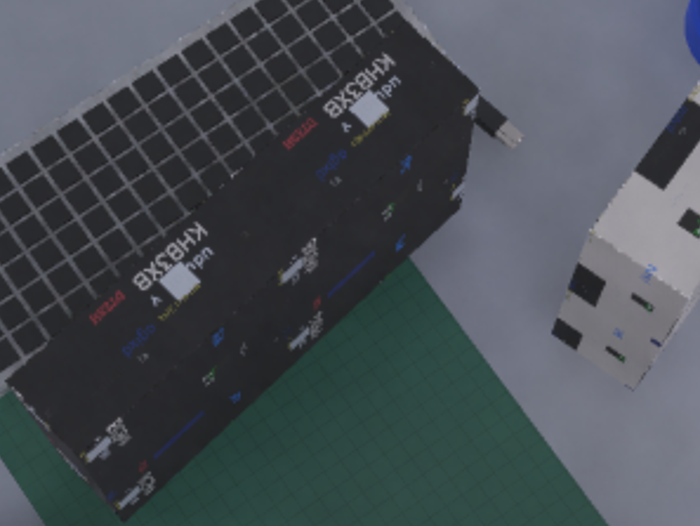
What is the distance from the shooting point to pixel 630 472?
3.797ft

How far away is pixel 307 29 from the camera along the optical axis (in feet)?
4.034

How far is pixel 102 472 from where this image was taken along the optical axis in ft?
3.342

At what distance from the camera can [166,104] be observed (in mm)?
1211

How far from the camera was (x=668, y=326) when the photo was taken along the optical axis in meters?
1.033

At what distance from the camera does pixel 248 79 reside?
3.990 ft

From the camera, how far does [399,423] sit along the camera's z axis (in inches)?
45.91

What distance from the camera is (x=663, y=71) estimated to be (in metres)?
1.236

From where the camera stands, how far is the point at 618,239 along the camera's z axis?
0.987 m

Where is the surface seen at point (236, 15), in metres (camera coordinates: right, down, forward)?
(-0.073, -0.159, 1.229)

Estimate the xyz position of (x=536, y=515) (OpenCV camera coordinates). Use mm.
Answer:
(113, 153, 1149)
